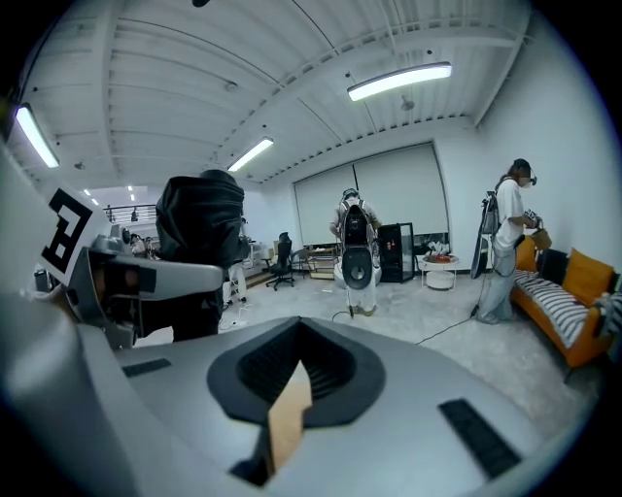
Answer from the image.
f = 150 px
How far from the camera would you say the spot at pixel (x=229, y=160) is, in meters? 2.52 m.
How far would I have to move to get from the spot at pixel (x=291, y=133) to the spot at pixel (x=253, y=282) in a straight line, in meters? 3.12 m.
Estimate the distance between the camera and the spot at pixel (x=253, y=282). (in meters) 3.23 m.
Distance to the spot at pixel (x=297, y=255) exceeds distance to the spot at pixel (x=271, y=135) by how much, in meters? 1.75 m.
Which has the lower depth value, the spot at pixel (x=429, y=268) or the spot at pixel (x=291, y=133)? The spot at pixel (x=429, y=268).
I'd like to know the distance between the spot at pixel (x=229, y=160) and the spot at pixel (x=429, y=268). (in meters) 4.05 m.
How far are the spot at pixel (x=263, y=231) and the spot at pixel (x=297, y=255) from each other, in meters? 1.44 m.
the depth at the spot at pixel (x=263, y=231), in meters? 4.44 m.
